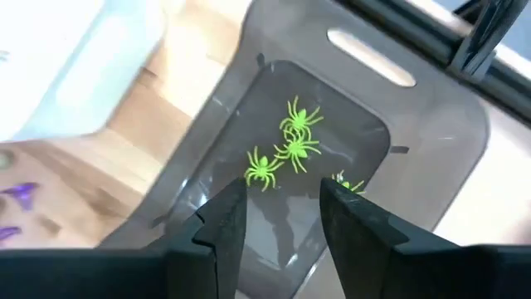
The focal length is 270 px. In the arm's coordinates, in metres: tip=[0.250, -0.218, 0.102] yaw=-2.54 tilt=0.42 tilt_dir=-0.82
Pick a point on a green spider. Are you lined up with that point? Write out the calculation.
Green spider: pixel (260, 170)
Going straight down, the gripper lands at: (286, 178)
Error right in the image ≈ -0.020 m
Error up in the image ≈ 0.006 m
Image right, in the arm's axes = (cos(yaw), sin(yaw)) = (cos(-2.54), sin(-2.54)) = (-0.824, -0.566)
Image up, in the arm's axes = (-sin(yaw), cos(yaw)) = (0.566, -0.824)
Move = error right · image right + error up · image up = -0.020 · (-0.824, -0.566) + 0.006 · (0.566, -0.824) = (0.020, 0.006) m
New position = tip + move = (0.250, -0.218) + (0.020, 0.006) = (0.270, -0.212) m
Length of the move = √(0.020² + 0.006²) = 0.021 m
Lined up (within 0.02 m)? 0.021 ≥ 0.02, so no
